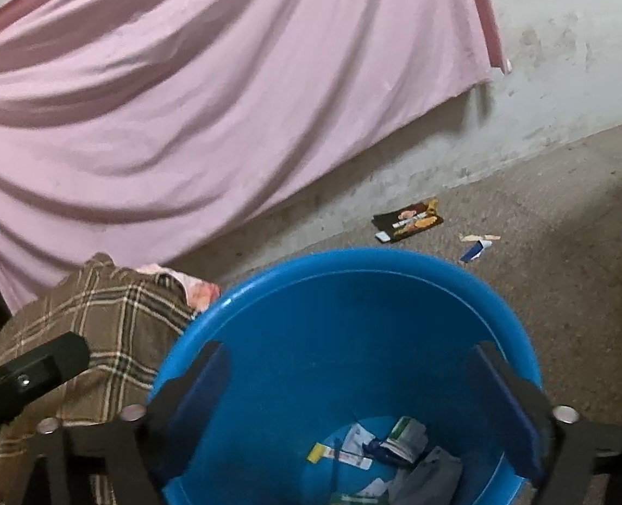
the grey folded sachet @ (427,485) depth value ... 28.5 centimeters
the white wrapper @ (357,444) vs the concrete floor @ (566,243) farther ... the concrete floor
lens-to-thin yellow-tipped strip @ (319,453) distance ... 39.4 centimeters
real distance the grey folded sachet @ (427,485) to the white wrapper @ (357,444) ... 11.8 centimeters
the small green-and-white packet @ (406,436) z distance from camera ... 37.0 centimeters
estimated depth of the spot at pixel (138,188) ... 80.7 centimeters
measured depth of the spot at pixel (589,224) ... 75.8 centimeters
